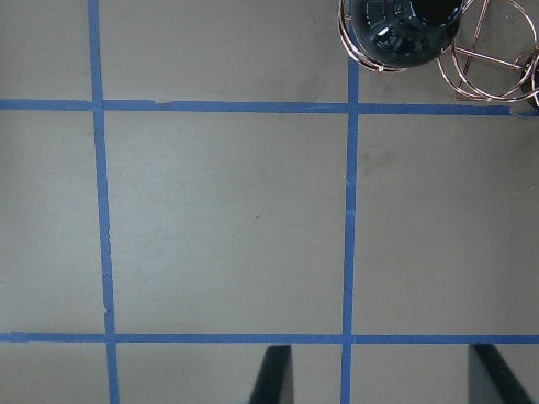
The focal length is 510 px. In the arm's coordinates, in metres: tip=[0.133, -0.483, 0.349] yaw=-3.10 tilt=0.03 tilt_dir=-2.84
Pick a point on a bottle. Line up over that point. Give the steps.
Bottle: pixel (406, 1)
Going straight down, the gripper lands at: (345, 204)
Gap right in the image: about 0.024 m
Gap up in the image: about 0.133 m
Image right, in the arm's axes = (cos(yaw), sin(yaw)) = (cos(-3.10), sin(-3.10)) = (-0.999, -0.042)
Image up, in the arm's axes = (-sin(yaw), cos(yaw)) = (0.042, -0.999)
Move = gap right * image right + gap up * image up = 0.024 * (-0.999, -0.042) + 0.133 * (0.042, -0.999) = (-0.018, -0.134) m
Target = tip + move = (0.133, -0.483) + (-0.018, -0.134) = (0.115, -0.617) m
Length of the move = sqrt((-0.018)^2 + (-0.134)^2) = 0.135 m
Lined up already (within 0.02 m)? 0.135 >= 0.02, so no
